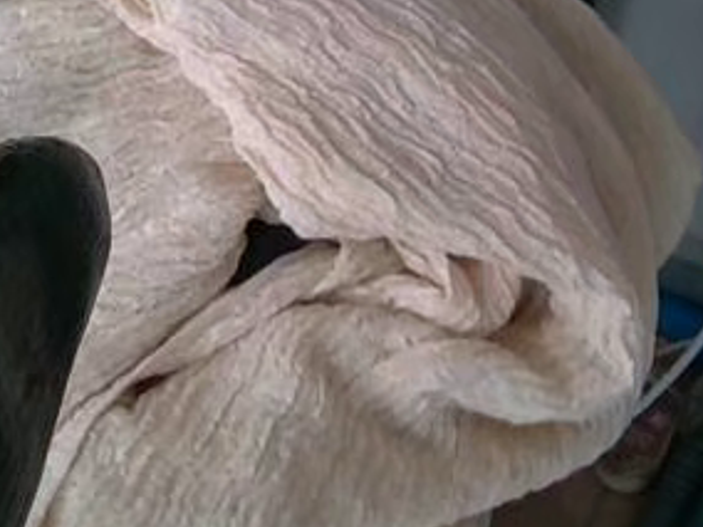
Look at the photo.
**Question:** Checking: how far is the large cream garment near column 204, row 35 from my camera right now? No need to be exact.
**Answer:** About 17 cm from the camera.

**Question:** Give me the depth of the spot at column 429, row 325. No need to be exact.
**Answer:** The spot at column 429, row 325 sits about 18 cm away.

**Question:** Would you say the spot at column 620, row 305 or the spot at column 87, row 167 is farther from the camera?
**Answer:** I'd go with the spot at column 620, row 305.

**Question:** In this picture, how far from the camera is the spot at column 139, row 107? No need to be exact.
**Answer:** Somewhere near 18 cm.

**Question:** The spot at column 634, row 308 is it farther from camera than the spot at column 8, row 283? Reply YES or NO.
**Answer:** YES.

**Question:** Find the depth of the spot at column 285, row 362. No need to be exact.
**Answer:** It's roughly 17 cm from the lens.

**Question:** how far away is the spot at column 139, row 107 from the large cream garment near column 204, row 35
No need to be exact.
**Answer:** Just about 2 cm.

